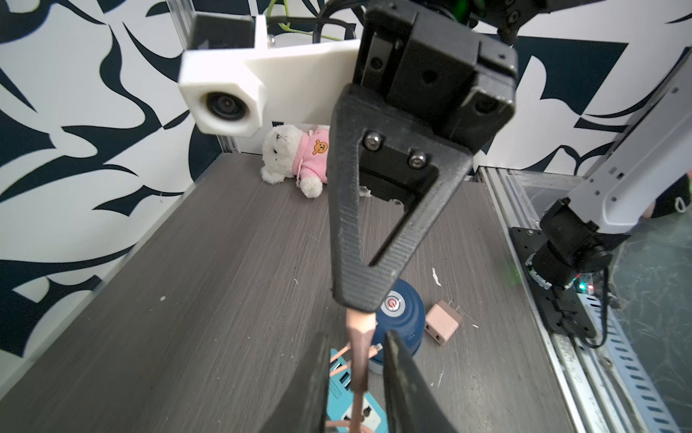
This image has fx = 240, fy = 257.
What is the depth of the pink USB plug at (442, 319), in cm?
36.4
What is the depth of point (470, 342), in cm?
36.4
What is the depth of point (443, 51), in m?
0.088
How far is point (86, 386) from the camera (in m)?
0.309
